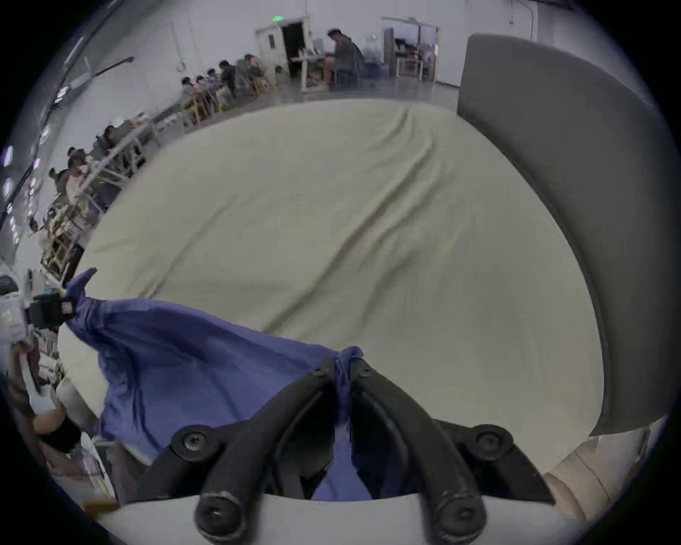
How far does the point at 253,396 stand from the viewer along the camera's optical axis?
0.481 feet

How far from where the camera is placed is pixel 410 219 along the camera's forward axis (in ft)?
1.119

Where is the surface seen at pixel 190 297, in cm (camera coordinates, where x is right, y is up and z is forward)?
(-26.3, -4.3, 29.0)

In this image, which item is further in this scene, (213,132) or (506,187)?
(213,132)

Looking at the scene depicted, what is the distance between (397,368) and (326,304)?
0.125 m

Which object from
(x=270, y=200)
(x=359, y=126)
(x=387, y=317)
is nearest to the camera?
(x=387, y=317)

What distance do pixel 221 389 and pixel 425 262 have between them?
0.312 meters

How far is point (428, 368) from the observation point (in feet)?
0.731

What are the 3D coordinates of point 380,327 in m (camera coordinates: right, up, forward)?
(0.053, -0.071, 0.254)

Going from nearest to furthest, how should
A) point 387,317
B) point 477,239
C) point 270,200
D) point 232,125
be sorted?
1. point 387,317
2. point 477,239
3. point 270,200
4. point 232,125

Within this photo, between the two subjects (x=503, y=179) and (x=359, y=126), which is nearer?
(x=503, y=179)

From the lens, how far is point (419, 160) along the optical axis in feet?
1.442

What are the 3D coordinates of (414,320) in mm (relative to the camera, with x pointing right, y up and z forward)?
(100, -64, 255)

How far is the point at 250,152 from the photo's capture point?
1.717 ft

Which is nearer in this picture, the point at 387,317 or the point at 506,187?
the point at 387,317

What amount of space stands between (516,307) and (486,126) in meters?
0.802

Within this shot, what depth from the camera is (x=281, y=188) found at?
40.6 cm

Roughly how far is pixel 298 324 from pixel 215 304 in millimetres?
147

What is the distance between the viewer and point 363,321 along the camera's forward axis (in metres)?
0.259

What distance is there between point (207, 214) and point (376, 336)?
44.0 cm

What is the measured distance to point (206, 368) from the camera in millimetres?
158

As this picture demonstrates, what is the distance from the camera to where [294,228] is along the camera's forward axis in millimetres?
345

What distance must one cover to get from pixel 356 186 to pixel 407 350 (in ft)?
1.057
